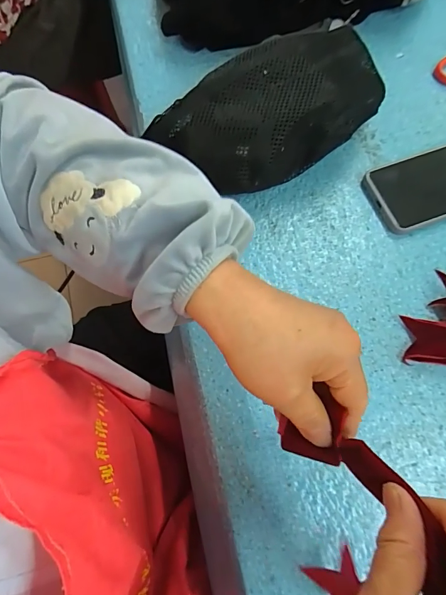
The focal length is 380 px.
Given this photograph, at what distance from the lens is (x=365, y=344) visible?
35.9cm

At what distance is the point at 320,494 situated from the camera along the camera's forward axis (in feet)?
1.036

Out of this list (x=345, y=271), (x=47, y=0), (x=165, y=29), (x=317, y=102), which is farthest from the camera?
(x=47, y=0)

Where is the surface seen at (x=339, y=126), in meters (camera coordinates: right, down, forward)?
(0.105, -0.157, 0.353)

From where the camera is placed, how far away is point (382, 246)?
1.283 feet

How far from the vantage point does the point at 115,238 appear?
8.44 inches

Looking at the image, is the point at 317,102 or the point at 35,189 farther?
the point at 317,102

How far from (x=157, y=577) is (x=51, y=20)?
832 mm

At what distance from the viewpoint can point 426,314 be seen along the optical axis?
36.8 centimetres

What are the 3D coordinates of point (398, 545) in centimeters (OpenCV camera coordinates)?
(7.8, 11.2, 17.7)

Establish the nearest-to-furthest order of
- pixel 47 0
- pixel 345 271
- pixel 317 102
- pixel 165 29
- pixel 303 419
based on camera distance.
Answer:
pixel 303 419
pixel 317 102
pixel 345 271
pixel 165 29
pixel 47 0

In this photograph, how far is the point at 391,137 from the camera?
43.8cm

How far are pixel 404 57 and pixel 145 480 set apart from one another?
57.5 centimetres

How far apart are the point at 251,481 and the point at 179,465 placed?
0.488ft

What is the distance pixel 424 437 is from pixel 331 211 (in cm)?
22.9

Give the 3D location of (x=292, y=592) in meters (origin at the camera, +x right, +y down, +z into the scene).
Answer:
(0.052, 0.223, 0.291)

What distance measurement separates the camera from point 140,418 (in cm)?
42.3

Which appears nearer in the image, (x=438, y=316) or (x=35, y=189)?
(x=35, y=189)

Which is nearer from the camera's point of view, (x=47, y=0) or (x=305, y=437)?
(x=305, y=437)

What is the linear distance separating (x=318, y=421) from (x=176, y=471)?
0.262 metres

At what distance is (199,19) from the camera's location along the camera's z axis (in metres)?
0.444

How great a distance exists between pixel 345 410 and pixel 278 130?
0.245m

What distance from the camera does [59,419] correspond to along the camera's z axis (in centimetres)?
25.1
